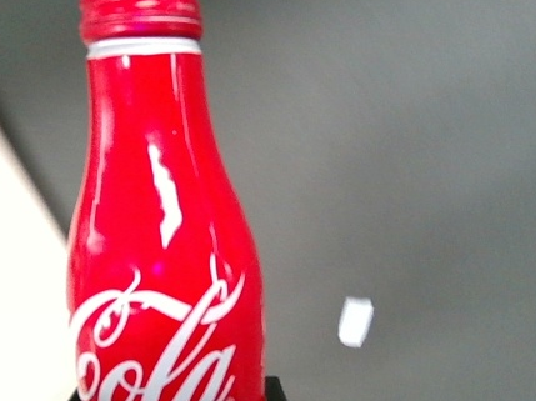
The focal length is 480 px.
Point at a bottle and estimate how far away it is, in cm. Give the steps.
Pixel: (165, 292)
Edge pixels: (69, 241), (252, 236)
Apparent size = √((252 − 69)² + (241 − 236)²) = 183 px
Actual size ≈ 4.1 cm
Distance from the camera = focal length × actual size / apparent size = 480 × 4.1 / 183 = 10.8 cm
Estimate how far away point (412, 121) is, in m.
0.313
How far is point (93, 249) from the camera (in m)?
0.103
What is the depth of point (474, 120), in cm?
31.2
